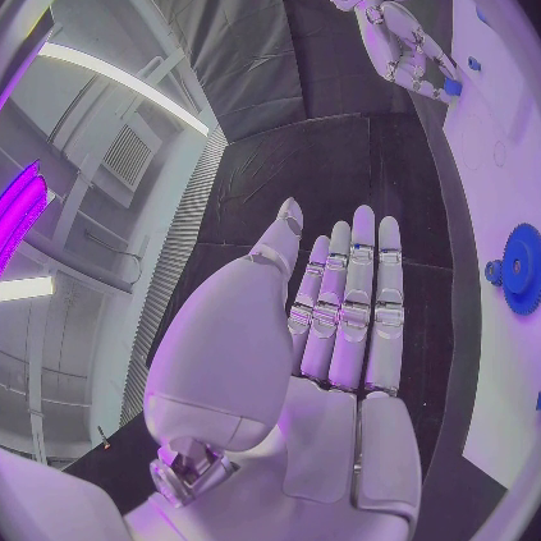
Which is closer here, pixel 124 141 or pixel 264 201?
pixel 264 201

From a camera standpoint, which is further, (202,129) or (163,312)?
(202,129)

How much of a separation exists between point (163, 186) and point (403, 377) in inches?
98.97

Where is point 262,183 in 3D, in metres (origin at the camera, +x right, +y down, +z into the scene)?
(-0.046, -0.429, 1.020)

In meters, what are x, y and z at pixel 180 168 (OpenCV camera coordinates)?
(-1.063, -0.986, 1.783)

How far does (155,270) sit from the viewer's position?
4.449ft

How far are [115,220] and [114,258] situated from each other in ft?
1.484

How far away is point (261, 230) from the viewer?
89.9 centimetres

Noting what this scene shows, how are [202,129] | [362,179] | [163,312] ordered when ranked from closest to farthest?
1. [362,179]
2. [163,312]
3. [202,129]

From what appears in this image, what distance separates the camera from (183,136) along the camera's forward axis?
2083 millimetres

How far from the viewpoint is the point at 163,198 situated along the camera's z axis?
1713mm

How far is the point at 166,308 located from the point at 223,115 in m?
1.263

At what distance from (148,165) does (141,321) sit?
180.2cm

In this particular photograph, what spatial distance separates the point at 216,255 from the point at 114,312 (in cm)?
147.3

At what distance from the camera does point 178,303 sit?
40.16 inches

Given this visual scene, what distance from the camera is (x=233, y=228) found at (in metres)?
1.020

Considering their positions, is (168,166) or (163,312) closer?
(163,312)

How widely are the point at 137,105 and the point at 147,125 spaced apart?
20.95 inches

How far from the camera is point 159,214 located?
5.372 ft

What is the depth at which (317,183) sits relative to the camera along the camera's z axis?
82.8 centimetres

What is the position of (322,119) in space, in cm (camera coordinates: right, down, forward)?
(35.2, -80.0, 96.5)

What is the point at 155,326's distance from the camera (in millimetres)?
1112

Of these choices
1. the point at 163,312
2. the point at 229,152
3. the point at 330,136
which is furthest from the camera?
the point at 229,152
